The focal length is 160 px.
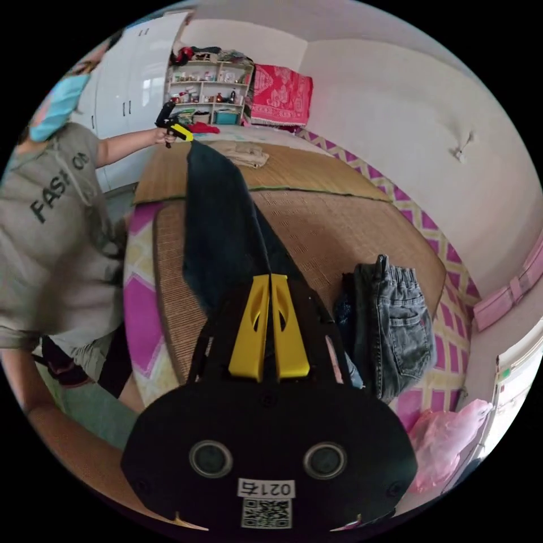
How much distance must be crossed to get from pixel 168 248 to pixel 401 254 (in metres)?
1.112

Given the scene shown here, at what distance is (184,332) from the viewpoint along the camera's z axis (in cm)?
31.7

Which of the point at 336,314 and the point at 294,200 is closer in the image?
the point at 336,314

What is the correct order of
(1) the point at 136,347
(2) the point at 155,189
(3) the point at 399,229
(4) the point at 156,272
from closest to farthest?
(1) the point at 136,347 < (4) the point at 156,272 < (2) the point at 155,189 < (3) the point at 399,229

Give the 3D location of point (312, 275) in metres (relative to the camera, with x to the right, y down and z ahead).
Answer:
(0.116, -0.002, 0.484)

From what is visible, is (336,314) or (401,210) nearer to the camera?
(336,314)

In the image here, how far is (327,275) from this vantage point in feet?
1.649

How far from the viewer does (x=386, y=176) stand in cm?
126.4

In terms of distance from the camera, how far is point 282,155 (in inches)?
43.07

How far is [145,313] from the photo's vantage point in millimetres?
313

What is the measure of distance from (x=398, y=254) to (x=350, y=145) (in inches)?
65.25

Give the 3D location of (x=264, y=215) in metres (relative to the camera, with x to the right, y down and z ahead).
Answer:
(-0.036, -0.228, 0.583)

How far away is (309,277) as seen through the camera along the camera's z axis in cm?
47.7

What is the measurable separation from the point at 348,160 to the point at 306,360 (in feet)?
7.433

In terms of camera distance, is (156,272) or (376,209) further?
(376,209)

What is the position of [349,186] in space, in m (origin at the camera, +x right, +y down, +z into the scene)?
(0.594, -0.703, 1.072)

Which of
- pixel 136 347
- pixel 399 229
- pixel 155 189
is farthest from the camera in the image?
pixel 399 229

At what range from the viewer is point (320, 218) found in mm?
687

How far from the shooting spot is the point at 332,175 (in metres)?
1.104

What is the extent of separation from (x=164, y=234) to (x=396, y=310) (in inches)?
28.23

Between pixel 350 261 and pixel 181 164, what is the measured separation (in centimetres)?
99.2

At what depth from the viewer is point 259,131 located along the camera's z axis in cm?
161.0

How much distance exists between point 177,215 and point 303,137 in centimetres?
257.4
